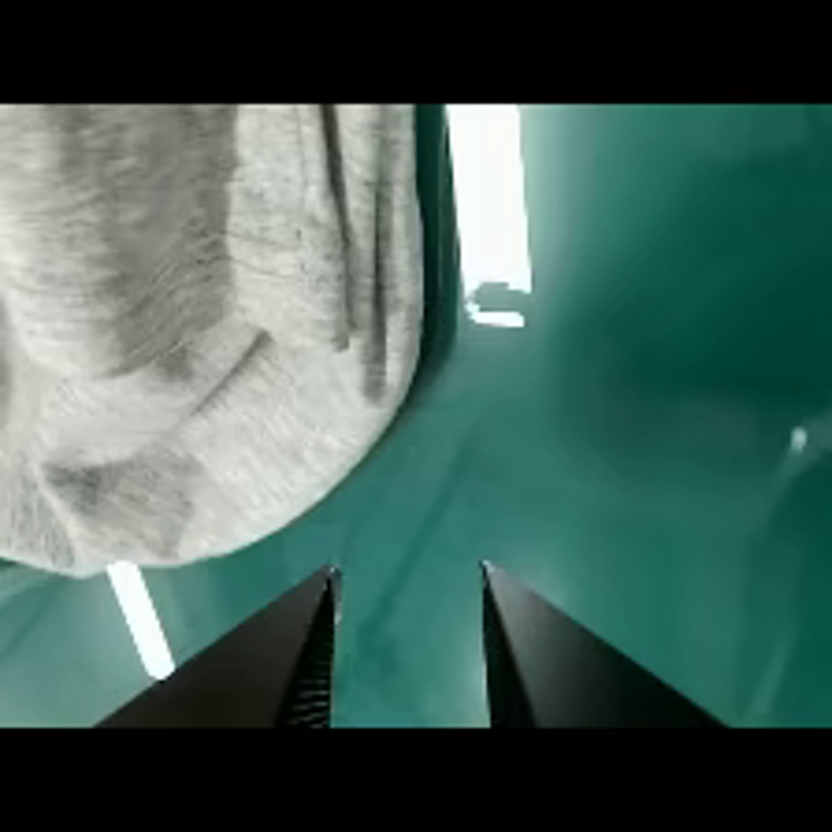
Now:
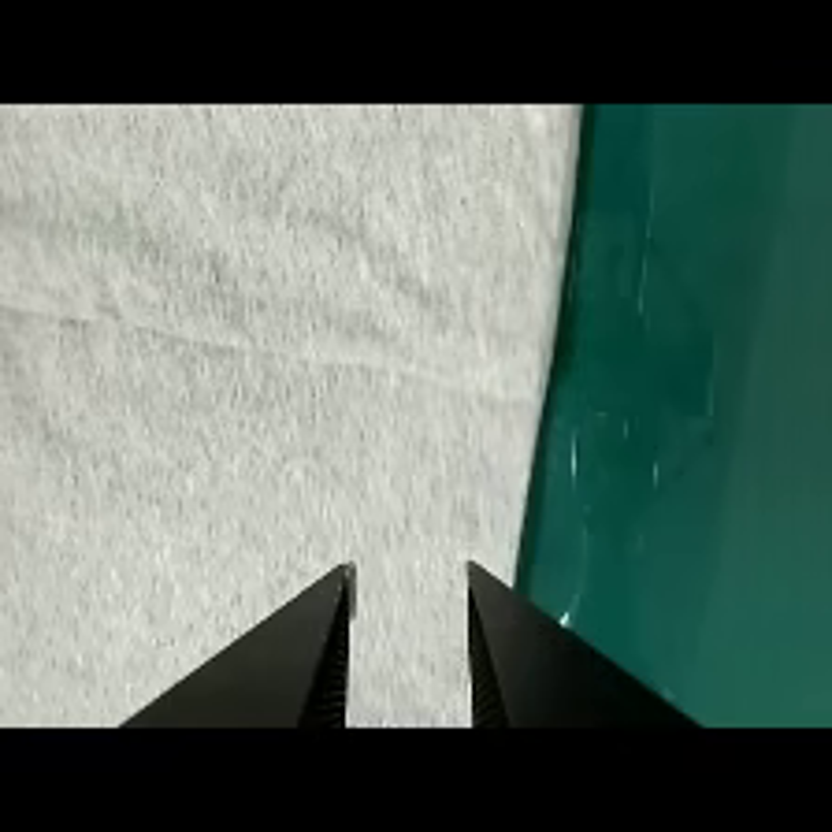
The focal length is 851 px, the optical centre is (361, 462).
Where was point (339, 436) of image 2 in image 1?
out of view
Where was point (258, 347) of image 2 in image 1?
out of view
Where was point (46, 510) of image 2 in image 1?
out of view
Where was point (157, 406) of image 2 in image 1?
out of view
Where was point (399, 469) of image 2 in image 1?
out of view
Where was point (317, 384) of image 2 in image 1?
out of view
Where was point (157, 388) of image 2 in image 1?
out of view
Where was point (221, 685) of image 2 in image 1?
on the gripper
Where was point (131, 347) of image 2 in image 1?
out of view
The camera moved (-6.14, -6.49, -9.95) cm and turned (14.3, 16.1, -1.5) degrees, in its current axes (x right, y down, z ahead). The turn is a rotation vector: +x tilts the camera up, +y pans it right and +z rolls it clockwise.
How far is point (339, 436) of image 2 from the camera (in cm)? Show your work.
Match in image 1: out of view, so can't triangulate
Depth ≈ 23.7 cm
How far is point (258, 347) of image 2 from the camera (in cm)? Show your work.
Match in image 1: out of view, so can't triangulate
Depth ≈ 23.3 cm
